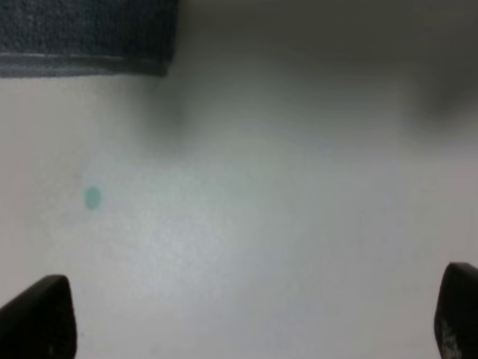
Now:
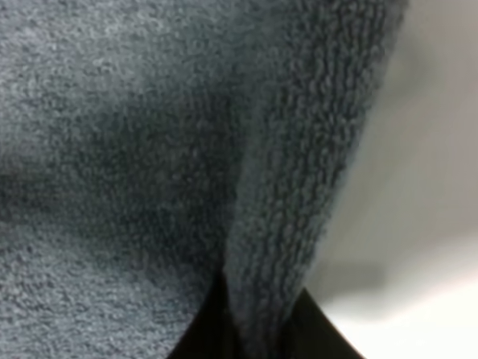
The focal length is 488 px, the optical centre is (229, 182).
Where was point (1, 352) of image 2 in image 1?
out of view
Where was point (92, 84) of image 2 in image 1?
out of view
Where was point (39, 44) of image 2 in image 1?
out of view
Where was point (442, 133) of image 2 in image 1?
out of view
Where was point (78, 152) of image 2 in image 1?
out of view
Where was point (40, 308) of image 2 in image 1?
out of view
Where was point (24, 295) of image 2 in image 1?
out of view
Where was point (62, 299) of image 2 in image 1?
out of view
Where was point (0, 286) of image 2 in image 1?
out of view
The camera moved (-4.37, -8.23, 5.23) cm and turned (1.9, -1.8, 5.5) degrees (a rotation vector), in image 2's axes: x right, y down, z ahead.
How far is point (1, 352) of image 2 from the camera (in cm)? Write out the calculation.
Same point in image 1: out of view, so can't triangulate
Depth by eye ≈ 12.2 cm
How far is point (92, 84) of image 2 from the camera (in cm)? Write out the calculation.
Same point in image 1: out of view, so can't triangulate
Depth by eye ≈ 11.1 cm
